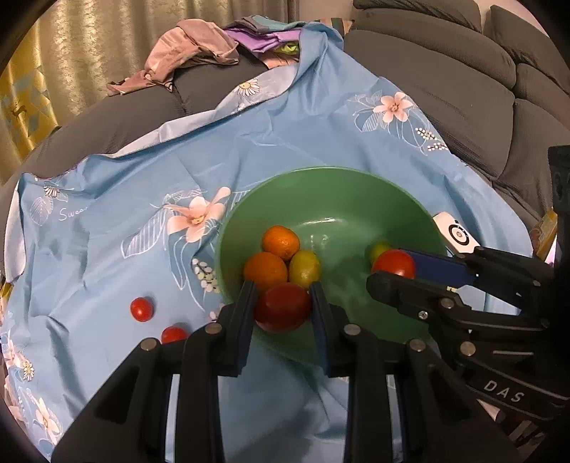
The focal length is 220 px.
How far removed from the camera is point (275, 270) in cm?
20.5

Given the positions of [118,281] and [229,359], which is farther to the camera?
[118,281]

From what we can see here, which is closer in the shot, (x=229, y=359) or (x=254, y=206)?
(x=229, y=359)

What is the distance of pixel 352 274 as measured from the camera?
0.232 meters

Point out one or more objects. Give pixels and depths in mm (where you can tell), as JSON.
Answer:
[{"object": "grey sofa", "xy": [463, 89]}, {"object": "blue floral cloth", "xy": [143, 178], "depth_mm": 383}, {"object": "yellow-green fruit", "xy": [305, 267], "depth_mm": 210}, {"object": "green bowl", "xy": [356, 199], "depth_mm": 252}, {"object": "red tomato", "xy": [283, 312], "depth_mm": 99}]

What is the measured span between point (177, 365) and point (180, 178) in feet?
1.190

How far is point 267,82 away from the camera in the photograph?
465 millimetres

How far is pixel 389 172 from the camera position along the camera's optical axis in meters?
0.368

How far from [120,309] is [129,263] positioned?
0.212 ft

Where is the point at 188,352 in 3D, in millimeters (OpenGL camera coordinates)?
(-33, -40, -60)

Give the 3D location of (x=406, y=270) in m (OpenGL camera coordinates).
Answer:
(0.070, -0.022, -0.112)

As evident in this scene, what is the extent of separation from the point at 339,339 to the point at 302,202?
0.655ft

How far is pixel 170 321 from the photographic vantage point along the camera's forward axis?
0.676 feet

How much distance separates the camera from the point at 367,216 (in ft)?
0.835

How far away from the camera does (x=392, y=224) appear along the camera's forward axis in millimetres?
232

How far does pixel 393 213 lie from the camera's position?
22.5cm

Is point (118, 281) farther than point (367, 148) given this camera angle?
No

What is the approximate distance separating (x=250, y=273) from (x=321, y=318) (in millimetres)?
127
